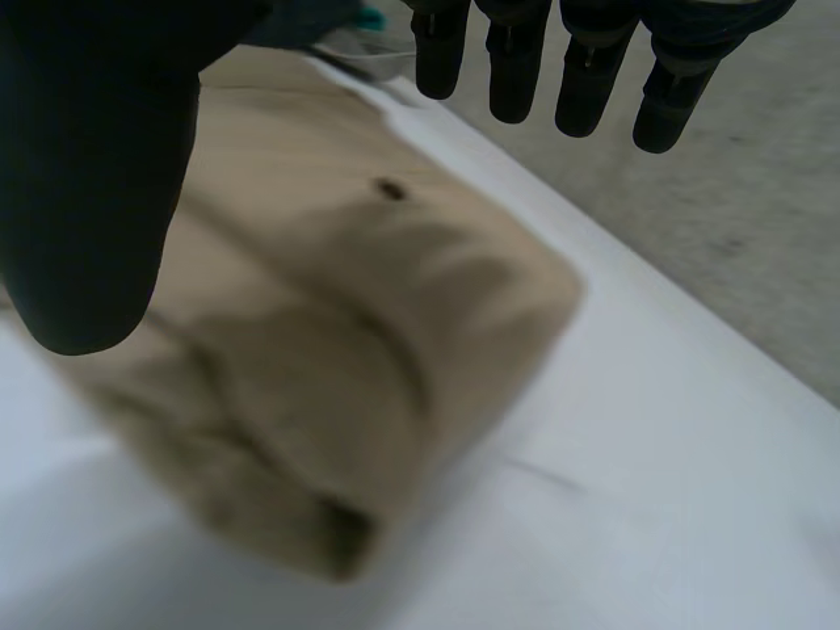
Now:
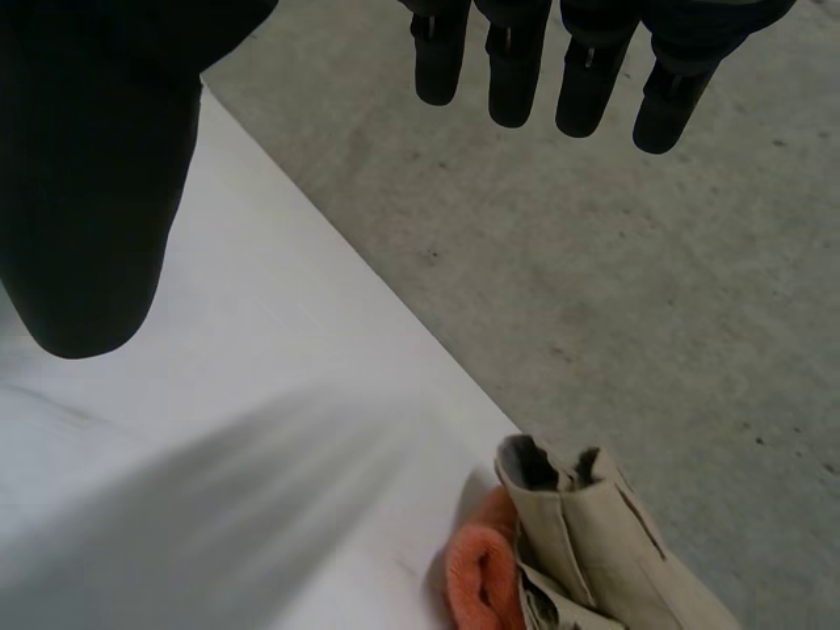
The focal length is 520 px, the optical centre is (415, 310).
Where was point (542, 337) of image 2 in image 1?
out of view
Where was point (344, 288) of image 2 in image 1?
[651, 295]
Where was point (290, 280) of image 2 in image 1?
[613, 297]
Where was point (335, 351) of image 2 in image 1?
[687, 371]
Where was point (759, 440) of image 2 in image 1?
out of view
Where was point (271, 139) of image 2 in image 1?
[523, 149]
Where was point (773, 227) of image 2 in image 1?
out of view
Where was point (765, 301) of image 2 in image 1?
out of view
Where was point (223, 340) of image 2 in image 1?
[608, 378]
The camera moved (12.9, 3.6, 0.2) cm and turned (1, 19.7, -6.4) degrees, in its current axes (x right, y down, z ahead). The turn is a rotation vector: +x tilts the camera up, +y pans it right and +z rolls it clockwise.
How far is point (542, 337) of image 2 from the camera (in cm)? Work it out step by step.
Match in image 1: out of view, so can't triangulate
Depth by eye ≈ 66.4 cm
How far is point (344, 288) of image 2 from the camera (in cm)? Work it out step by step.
Match in image 1: (651, 295)
Lens distortion: small
Corrected for the turn = (651, 295) rotated by (-1, -19.7, 6.4) degrees = (458, 320)
Shift in x = 458 - 344 = 114 px
Pixels from centre = 458 - 415 = 43 px
Depth = (focal length * move right - pixels from centre * move ahead) / shift = (520 * 12.9 - 43 * 0.2) / 114 = (6708 - 8.6) / 114 = 6699.4 / 114 = 58.8 cm
